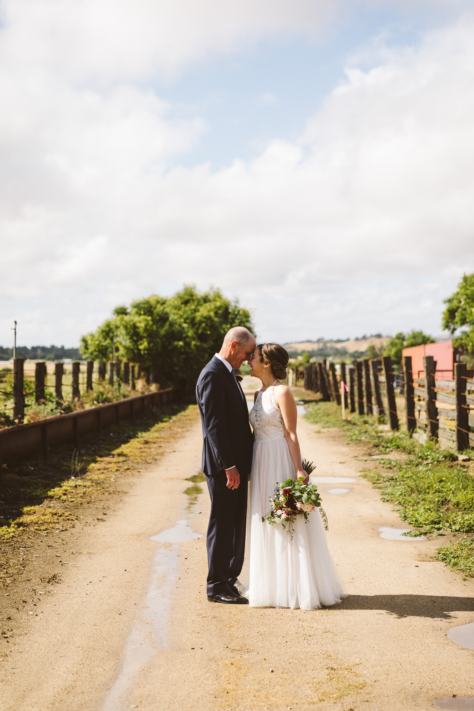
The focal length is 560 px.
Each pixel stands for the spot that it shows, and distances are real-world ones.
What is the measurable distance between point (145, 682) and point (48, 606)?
1.53 meters

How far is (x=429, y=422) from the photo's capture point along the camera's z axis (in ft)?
37.4

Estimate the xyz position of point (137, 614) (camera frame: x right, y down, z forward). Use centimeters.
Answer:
(-77, 198, 430)

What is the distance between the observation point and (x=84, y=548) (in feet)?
19.5

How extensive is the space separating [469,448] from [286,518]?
6.50 meters

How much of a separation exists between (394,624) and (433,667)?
2.12ft

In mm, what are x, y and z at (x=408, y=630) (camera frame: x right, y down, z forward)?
(1181, 1901, 3879)

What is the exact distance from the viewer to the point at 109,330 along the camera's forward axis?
42000 millimetres

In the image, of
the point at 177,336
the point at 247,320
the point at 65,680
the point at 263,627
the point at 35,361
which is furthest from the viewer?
the point at 247,320

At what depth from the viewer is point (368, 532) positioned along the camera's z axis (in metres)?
6.47

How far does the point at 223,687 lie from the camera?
319 cm

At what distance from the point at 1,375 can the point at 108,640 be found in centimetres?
1336

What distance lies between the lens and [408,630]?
12.8 ft

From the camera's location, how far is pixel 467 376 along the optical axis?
1027 centimetres

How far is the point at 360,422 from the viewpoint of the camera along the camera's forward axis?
17.1 meters

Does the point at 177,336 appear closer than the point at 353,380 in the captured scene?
No

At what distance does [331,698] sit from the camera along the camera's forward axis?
119 inches

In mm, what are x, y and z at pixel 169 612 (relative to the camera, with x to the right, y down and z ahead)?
(-520, 1976, 4316)

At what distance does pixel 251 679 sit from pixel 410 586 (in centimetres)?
202

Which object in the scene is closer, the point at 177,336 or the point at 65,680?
the point at 65,680

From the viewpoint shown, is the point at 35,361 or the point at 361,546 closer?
the point at 361,546

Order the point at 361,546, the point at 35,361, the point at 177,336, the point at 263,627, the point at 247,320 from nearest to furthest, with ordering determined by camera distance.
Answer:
the point at 263,627 < the point at 361,546 < the point at 35,361 < the point at 177,336 < the point at 247,320

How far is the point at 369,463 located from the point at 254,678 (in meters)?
8.03
